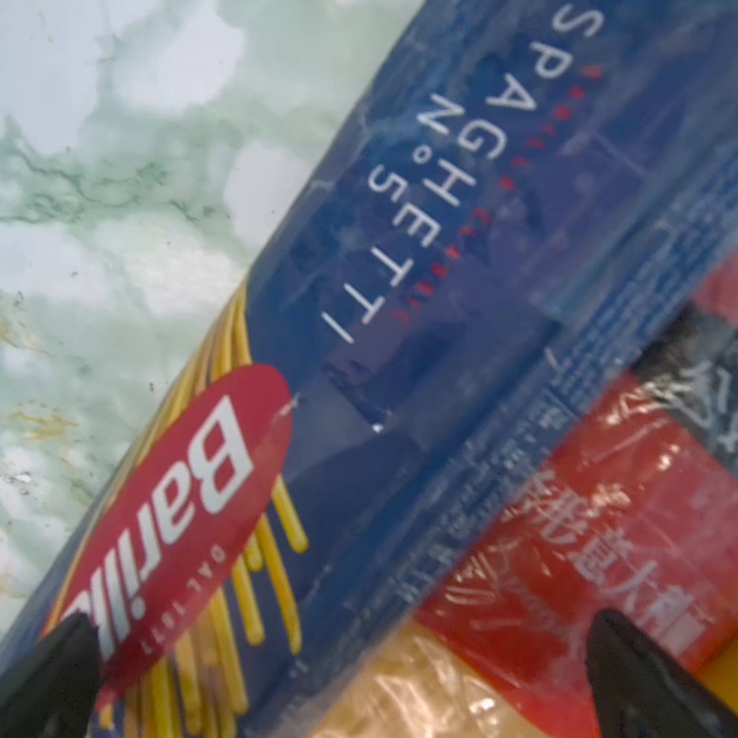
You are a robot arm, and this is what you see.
> Across the image, toward the dark-blue Barilla pack at (477, 264), which way does the red-ended bag at (710, 459) need to go? Left or right?
left
> i'm wondering: would 2 inches forward take the fingertips past the dark-blue Barilla pack at (477, 264)? Return a boolean.
true
> To land on the red-ended bag at (710, 459), should the dark-blue Barilla pack at (477, 264) move up or down on screen?
down
